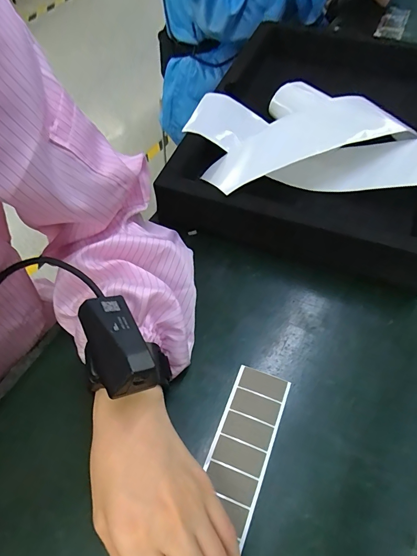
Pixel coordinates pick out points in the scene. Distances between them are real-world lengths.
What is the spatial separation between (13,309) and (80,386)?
84 mm

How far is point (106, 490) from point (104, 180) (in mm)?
212

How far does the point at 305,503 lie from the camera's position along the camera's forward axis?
9.23 inches

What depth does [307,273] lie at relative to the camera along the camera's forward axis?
372mm

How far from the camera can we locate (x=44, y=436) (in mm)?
260

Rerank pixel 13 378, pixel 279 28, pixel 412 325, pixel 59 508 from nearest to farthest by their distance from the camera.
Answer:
pixel 59 508, pixel 13 378, pixel 412 325, pixel 279 28

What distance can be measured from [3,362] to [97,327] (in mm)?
141

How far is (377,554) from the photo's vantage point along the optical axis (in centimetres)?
21.4

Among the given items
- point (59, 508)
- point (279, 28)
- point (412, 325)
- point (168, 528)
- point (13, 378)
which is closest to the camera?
point (168, 528)

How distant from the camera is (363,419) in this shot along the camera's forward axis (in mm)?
275

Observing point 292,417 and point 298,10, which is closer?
point 292,417

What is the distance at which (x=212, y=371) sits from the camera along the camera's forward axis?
300mm

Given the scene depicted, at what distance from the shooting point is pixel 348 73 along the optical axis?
59.6cm

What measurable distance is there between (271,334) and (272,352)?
0.065 ft

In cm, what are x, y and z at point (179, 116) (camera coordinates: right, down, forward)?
(-7.6, -39.5, 93.8)

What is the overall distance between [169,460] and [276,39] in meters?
0.677

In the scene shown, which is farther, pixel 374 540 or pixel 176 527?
pixel 374 540

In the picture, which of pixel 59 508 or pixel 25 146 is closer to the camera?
pixel 25 146

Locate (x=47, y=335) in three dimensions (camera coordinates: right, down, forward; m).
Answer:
(-0.155, 0.058, 0.316)

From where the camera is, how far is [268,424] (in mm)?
269

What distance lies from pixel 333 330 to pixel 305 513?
0.163 metres

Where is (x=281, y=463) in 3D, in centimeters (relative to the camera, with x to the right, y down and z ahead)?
(5.9, 15.0, 25.3)

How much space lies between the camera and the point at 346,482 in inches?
9.63
